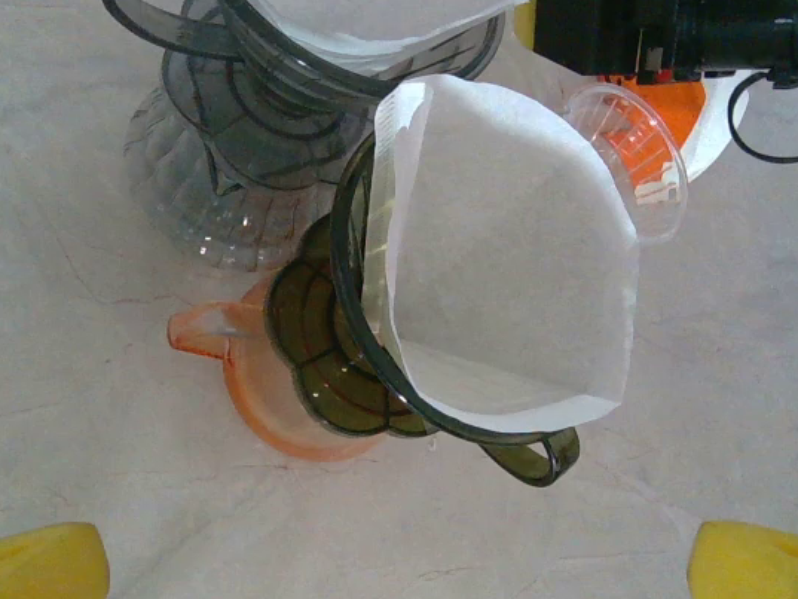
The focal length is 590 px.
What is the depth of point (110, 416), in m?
0.265
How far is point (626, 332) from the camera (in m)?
0.177
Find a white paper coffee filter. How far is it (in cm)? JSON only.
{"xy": [508, 253], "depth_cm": 20.8}
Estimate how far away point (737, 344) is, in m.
0.500
